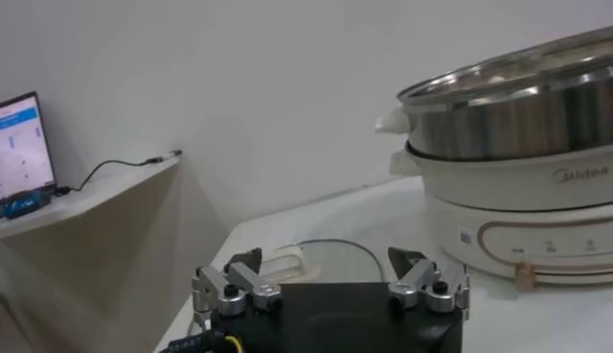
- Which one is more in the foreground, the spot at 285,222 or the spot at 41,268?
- the spot at 285,222
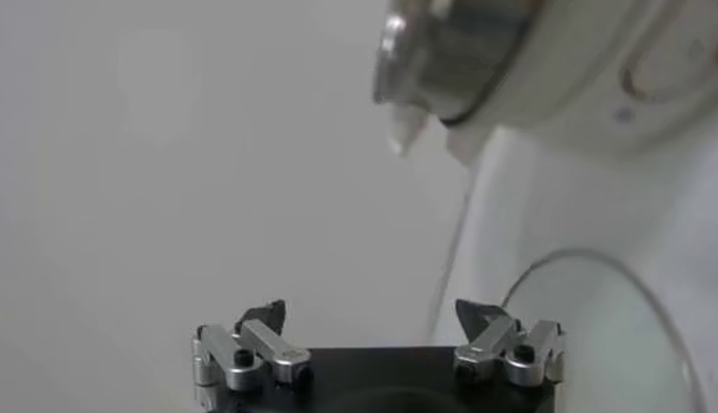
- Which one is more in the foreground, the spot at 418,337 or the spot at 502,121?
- the spot at 502,121
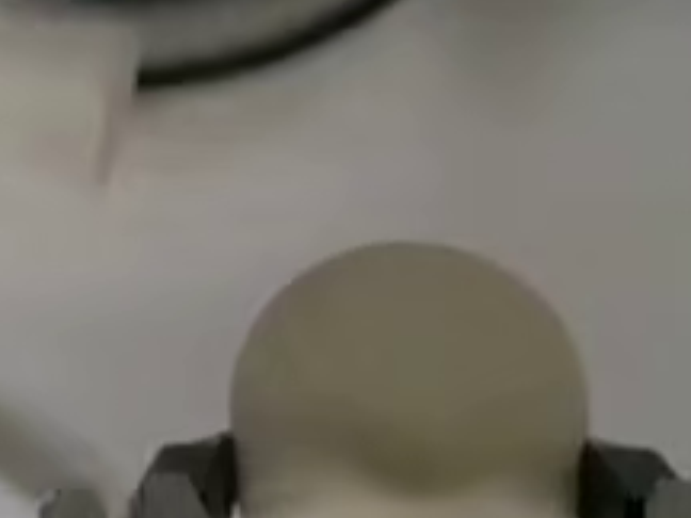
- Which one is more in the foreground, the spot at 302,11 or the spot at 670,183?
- the spot at 302,11
